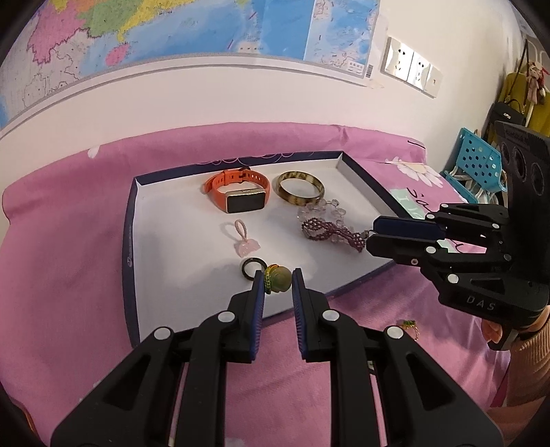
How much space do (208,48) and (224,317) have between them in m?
0.310

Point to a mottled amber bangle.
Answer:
[300, 187]

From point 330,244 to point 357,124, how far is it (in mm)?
314

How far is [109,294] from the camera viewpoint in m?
0.135

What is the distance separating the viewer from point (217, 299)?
0.155m

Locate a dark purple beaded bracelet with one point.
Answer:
[331,233]

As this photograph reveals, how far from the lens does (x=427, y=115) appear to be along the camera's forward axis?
1.434 feet

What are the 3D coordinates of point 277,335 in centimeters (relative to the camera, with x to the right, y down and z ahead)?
(0.1, 8.6, 14.4)

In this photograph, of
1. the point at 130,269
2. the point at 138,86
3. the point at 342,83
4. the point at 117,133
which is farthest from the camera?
the point at 342,83

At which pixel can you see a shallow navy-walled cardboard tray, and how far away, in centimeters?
(127,241), 14.7 centimeters

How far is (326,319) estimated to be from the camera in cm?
7.6

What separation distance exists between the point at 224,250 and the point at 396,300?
0.175 meters

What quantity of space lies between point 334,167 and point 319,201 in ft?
0.346

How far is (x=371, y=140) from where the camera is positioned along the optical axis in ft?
1.336

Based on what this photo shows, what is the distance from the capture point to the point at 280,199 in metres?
0.249

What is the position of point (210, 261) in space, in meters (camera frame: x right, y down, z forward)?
(-0.058, 0.034, 0.178)

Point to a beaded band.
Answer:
(276, 279)

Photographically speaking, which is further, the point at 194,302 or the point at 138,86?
the point at 138,86

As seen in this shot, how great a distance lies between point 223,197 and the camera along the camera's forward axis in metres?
0.208

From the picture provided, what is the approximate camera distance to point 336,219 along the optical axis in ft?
0.752

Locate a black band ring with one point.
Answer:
[252,268]

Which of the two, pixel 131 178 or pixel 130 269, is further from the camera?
pixel 131 178

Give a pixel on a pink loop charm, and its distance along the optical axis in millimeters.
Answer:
[244, 241], 197 millimeters
